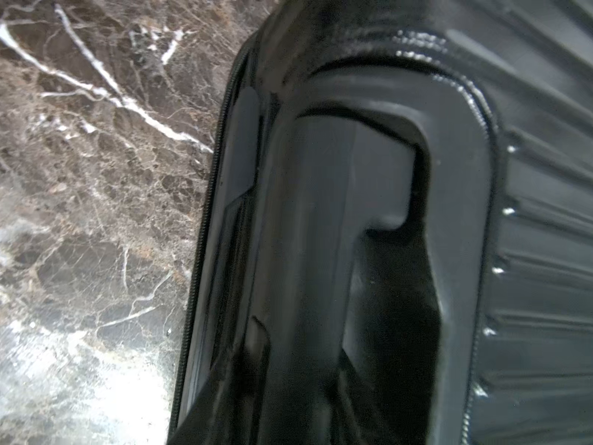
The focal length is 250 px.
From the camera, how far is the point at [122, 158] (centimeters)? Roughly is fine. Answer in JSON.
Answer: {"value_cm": 22}
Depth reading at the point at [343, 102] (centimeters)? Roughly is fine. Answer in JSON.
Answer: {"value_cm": 7}
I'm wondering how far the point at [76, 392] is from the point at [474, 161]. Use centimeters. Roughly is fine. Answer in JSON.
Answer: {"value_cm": 31}
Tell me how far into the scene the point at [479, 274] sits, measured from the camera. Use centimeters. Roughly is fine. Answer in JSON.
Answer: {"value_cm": 9}
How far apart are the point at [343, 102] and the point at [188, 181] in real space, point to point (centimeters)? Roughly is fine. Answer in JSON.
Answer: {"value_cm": 21}
